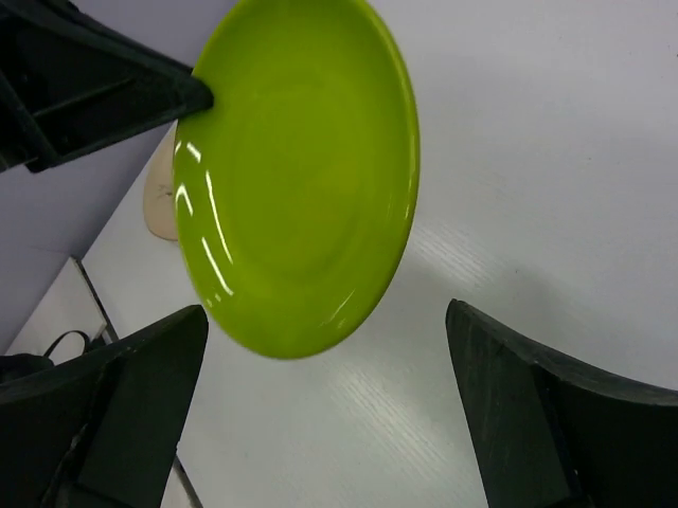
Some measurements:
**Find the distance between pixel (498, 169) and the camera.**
Estimated at 359 mm.

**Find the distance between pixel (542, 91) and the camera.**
Estimated at 359 mm.

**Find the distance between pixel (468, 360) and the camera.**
Estimated at 126 mm.

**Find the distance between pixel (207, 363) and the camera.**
Estimated at 471 mm.

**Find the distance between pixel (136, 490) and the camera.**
Estimated at 97 mm.

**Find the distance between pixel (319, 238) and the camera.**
Estimated at 170 mm.

